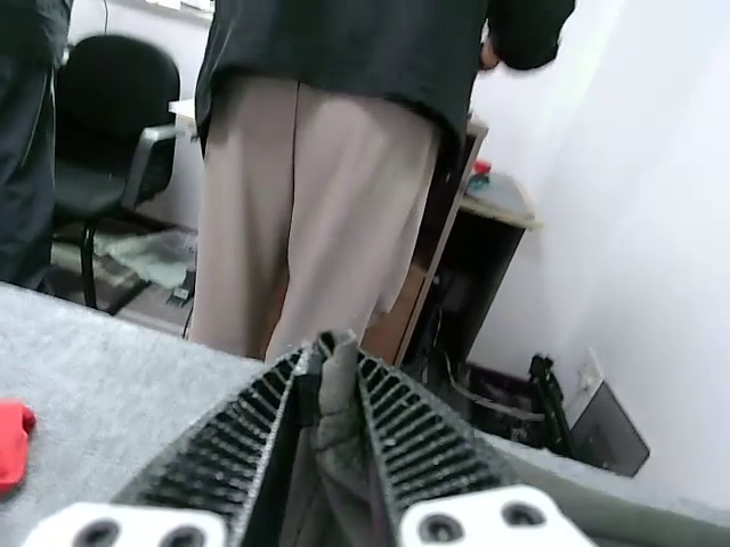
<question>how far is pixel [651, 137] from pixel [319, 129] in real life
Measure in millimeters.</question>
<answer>892 millimetres</answer>
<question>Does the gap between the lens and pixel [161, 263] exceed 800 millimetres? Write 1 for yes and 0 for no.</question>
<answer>1</answer>
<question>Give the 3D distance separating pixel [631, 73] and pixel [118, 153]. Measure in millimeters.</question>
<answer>1563 millimetres</answer>
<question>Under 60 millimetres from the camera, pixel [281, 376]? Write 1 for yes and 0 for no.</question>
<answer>0</answer>
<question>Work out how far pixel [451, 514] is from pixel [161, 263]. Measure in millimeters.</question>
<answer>1937 millimetres</answer>
